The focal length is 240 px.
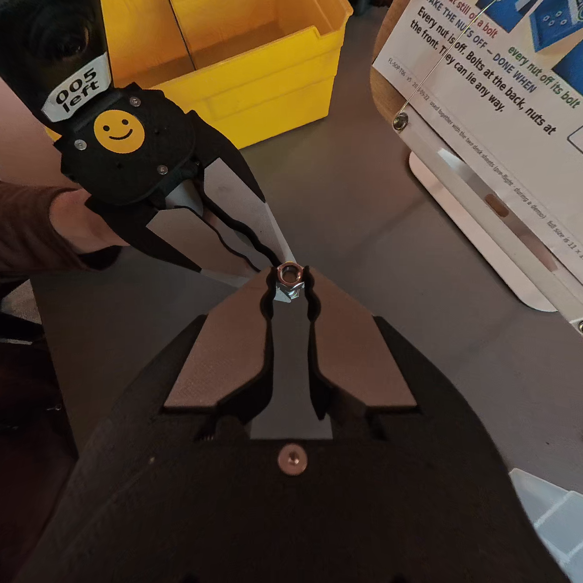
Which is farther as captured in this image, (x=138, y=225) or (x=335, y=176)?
(x=335, y=176)

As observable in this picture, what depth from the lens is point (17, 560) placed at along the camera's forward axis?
0.805 ft

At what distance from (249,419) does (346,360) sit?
34 mm

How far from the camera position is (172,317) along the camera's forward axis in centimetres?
26.7

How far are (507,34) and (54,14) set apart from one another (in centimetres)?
22.9

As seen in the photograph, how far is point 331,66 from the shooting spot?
9.72 inches

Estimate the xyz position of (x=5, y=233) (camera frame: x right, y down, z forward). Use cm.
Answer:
(-26.7, -5.4, 22.8)

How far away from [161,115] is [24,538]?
0.42 meters

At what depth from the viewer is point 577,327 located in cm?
15.4

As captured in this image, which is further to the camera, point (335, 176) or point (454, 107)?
point (335, 176)

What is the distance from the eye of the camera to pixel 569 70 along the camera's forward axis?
5.35 inches

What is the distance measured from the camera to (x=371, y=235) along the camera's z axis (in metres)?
0.27

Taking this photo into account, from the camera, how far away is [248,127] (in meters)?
0.28

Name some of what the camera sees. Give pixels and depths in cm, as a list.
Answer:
- lettered white label (77, 90): 12.0 cm

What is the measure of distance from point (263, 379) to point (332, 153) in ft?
1.00

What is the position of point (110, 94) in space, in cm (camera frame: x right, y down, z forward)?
(-10.4, -11.3, 14.1)

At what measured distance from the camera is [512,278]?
0.807 feet

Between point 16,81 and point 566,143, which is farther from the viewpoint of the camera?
point 566,143
